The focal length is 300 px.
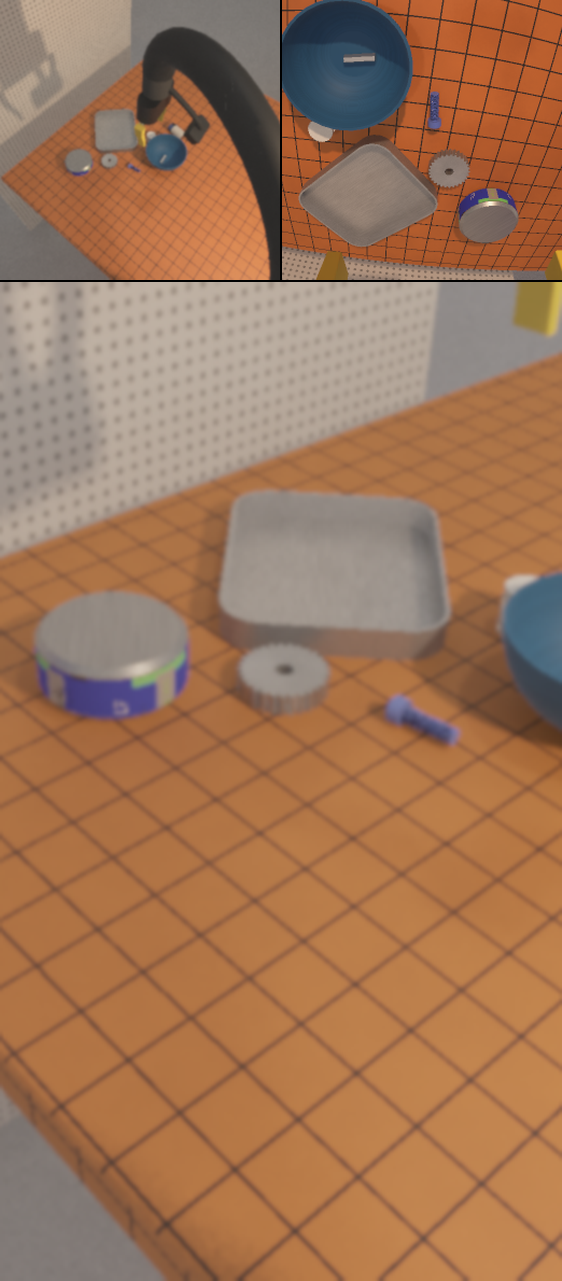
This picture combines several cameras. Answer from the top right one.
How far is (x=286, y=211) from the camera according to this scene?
1.445 ft

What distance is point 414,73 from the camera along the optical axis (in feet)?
1.062

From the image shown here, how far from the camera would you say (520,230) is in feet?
1.484

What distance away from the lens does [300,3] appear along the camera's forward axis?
0.921ft

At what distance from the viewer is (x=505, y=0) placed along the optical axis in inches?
10.95

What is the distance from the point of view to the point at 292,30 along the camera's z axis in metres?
0.253

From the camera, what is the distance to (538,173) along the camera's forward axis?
39.1cm
